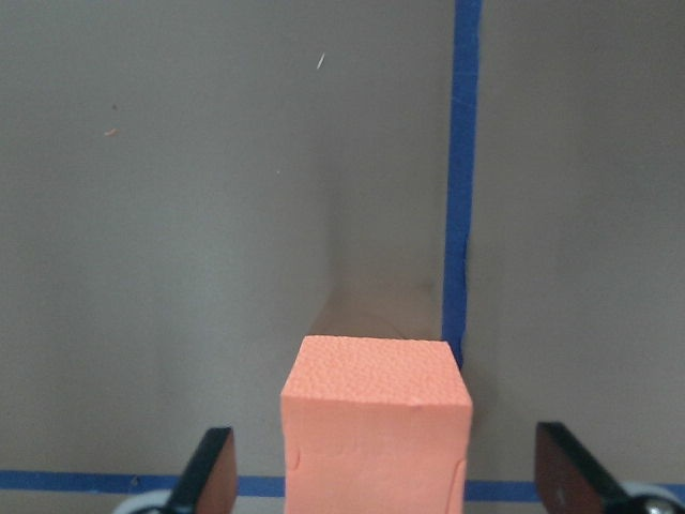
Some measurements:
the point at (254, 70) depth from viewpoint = 18.9 centimetres.
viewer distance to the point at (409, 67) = 18.7 centimetres.
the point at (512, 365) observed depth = 20.5 centimetres.
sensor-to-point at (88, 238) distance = 20.3 centimetres.
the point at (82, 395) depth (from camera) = 21.5 centimetres.
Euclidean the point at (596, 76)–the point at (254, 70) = 12.8 centimetres.
